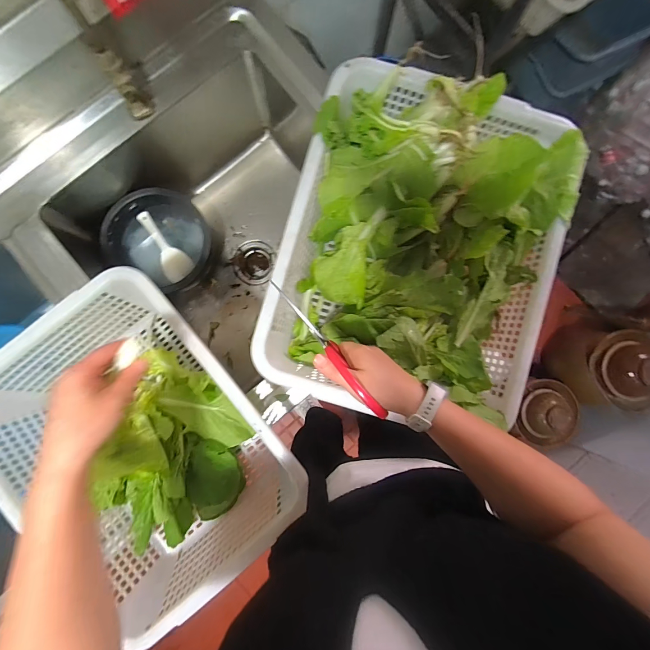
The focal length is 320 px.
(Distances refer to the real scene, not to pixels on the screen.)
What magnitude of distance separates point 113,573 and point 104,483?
129 millimetres

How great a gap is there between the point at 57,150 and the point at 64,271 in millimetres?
233

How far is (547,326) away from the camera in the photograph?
5.013 ft

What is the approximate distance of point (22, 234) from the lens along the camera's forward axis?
22.66 inches

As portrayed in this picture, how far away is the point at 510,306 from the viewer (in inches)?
19.50

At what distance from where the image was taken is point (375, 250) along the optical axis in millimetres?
527

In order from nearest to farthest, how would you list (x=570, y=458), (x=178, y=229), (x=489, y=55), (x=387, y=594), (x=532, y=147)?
(x=387, y=594) → (x=532, y=147) → (x=178, y=229) → (x=489, y=55) → (x=570, y=458)

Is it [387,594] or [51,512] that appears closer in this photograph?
[387,594]

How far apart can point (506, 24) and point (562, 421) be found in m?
1.172

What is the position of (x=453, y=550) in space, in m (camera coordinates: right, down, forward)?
(0.098, 0.171, 0.242)

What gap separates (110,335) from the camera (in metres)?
0.546

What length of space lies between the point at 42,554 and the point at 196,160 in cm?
83.8

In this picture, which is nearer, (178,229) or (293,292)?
(293,292)

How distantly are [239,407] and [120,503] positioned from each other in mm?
273

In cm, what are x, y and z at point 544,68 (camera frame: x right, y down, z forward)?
(79.0, -92.2, 115.1)

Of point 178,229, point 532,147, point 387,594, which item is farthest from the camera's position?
point 178,229

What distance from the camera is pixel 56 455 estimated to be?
26.9 cm

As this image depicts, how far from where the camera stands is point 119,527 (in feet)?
1.720

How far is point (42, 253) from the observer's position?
57.8cm

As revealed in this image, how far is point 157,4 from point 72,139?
28.6 cm

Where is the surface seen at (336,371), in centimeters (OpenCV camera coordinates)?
(1.2, 4.8, 33.0)

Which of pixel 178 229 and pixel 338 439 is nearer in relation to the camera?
pixel 178 229

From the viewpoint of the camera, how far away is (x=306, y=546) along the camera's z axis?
1.055ft
